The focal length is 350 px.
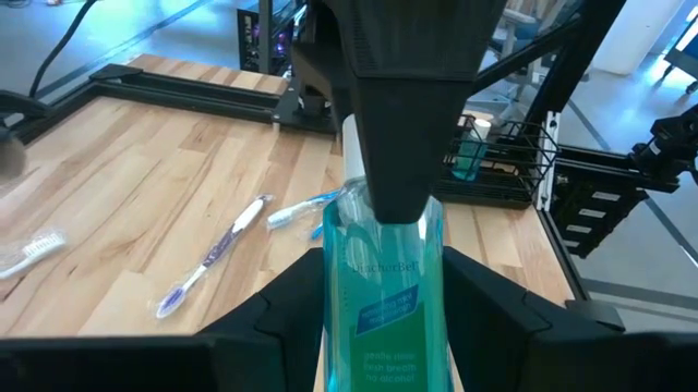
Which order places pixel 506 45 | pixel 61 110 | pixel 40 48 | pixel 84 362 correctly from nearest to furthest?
pixel 84 362 → pixel 61 110 → pixel 506 45 → pixel 40 48

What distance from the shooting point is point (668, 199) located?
223.3cm

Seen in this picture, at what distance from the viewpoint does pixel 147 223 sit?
40.3 cm

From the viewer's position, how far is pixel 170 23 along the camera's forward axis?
125.06 inches

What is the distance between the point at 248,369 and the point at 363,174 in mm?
66

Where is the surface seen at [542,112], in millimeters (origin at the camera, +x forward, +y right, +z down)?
(546, 298, -135)

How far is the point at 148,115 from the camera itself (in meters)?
0.57

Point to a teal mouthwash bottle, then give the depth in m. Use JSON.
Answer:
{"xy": [381, 277], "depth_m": 0.089}

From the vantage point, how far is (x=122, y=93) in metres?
0.59

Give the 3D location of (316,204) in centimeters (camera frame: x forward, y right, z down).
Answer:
(45.8, -4.4, 0.6)

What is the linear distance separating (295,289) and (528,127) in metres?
0.58

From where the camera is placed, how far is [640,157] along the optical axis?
2.039ft

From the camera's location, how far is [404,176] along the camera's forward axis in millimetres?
86

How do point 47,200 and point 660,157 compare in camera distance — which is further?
point 660,157

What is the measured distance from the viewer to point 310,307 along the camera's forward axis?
7.4cm

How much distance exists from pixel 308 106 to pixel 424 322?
1.764 feet

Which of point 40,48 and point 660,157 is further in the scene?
point 40,48

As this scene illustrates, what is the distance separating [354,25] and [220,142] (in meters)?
0.51
